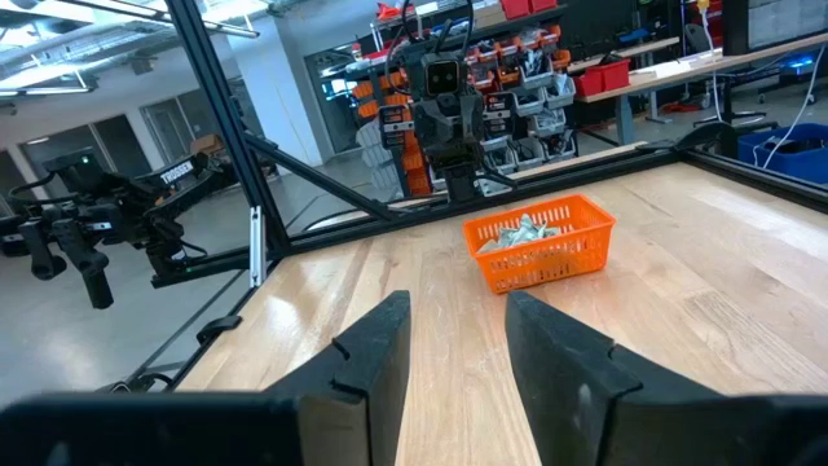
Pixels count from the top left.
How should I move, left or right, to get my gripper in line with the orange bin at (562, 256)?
Right, as far as I can tell.
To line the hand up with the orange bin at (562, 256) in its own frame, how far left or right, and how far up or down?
You'd move 140 millimeters to the right and 119 millimeters down.
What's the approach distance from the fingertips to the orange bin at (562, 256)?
About 306 millimeters along the axis.
